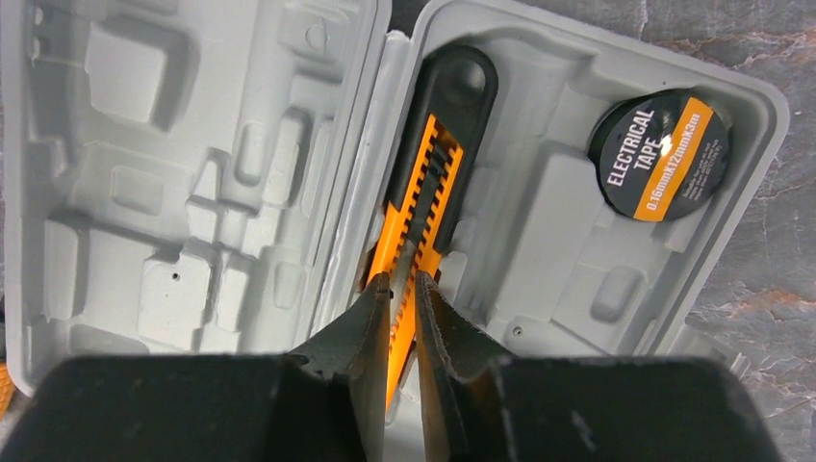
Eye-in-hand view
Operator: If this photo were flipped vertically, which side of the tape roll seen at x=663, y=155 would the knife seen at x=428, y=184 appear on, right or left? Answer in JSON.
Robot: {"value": "left"}
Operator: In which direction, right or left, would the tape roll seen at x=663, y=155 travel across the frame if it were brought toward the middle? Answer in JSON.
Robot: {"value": "left"}
